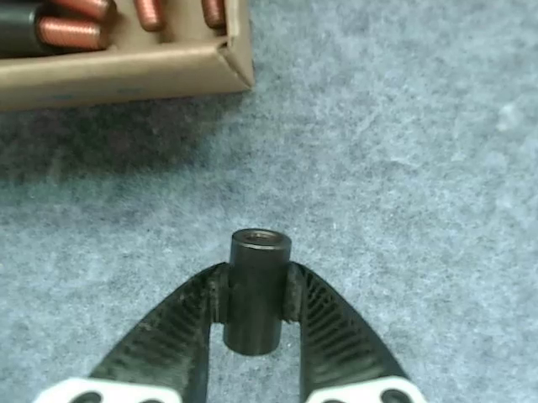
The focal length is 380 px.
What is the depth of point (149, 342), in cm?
8.7
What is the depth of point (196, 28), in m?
0.143
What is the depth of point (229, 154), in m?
0.150
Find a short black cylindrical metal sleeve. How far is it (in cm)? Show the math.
Pixel: (259, 252)
Opposite edges: (247, 355), (265, 229)
Size in the image = sqrt((265 - 247)**2 + (355 - 229)**2) = 127 px
Physical size ~ 3.9 cm
Distance = focal length * physical size / size in the image = 380 * 3.9 / 127 = 11.7 cm
